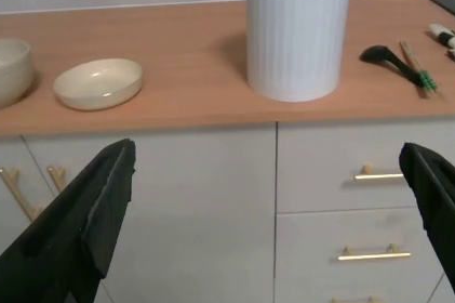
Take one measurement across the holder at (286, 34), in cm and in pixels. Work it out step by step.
True span ≈ 11.9 cm
Endpoints: (246, 34), (344, 34)
Span in pixels = 344 − 246 = 98 px
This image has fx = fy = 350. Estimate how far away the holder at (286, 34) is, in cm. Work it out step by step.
Depth = focal length × true span / span in pixels = 350 × 11.9 / 98 = 42.5 cm
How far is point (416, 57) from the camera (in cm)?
54.5
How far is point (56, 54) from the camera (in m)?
0.613
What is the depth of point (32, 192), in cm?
53.9
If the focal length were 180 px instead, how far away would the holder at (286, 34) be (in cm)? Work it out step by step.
Depth = focal length × true span / span in pixels = 180 × 11.9 / 98 = 21.9 cm
